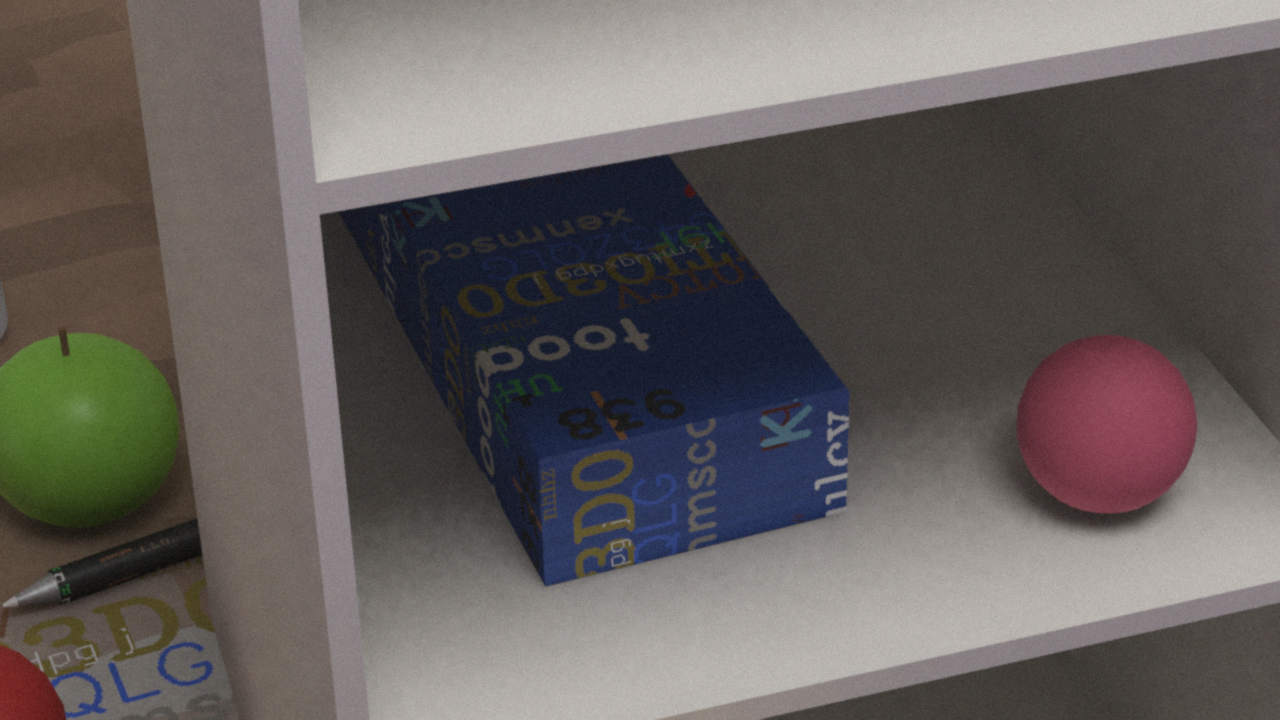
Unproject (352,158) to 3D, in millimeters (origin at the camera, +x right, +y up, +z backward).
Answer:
(-54, 38, -529)

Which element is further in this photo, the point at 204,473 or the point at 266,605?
the point at 204,473

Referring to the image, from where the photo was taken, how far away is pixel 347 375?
735mm

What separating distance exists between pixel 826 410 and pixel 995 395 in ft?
0.251

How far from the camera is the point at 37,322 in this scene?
1.047 m

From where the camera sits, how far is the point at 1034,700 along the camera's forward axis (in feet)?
2.787

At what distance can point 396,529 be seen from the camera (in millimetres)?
680

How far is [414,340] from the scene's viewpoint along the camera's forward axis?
74.0 centimetres

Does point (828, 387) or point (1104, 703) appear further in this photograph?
point (1104, 703)

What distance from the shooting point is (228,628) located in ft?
2.747

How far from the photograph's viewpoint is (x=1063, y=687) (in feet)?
2.802

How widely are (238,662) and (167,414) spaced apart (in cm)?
13.1

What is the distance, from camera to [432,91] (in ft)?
1.805

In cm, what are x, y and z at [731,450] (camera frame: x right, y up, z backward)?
(2.1, -2.1, -65.8)

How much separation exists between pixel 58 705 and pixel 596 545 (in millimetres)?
227

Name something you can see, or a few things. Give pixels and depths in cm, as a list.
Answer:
- marker (113, 566): 90.8 cm
- box (612, 363): 67.1 cm
